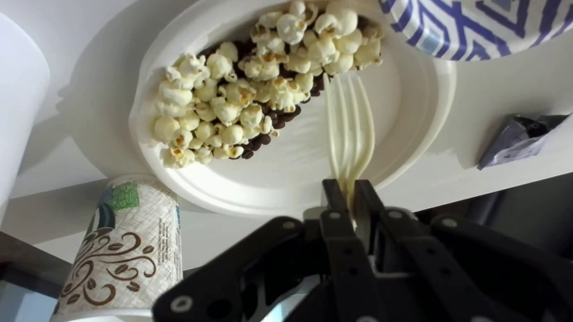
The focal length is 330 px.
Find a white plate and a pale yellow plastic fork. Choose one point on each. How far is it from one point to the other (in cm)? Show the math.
White plate: at (295, 170), depth ≈ 29.5 cm
Pale yellow plastic fork: at (350, 134), depth ≈ 17.5 cm
Difference in the image plane ≈ 3.5 cm
Depth difference = 29.5 − 17.5 = 12.0 cm
Total distance = √(difference in the image plane² + depth difference²) = √(3.5² + 12.0²) = 12.5 cm
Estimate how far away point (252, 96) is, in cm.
19.6
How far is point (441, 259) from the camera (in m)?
0.094
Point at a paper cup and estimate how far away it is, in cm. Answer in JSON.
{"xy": [125, 251], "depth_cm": 21.9}
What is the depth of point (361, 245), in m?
0.101
